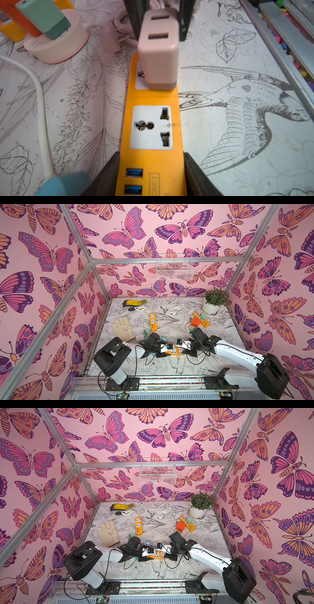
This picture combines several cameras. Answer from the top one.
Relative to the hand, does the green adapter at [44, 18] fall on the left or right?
left
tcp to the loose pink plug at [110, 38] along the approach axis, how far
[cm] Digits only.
11.4
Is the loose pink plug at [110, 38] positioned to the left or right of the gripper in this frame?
left
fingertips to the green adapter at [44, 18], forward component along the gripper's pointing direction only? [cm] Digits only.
10.9
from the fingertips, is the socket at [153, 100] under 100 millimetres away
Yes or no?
yes
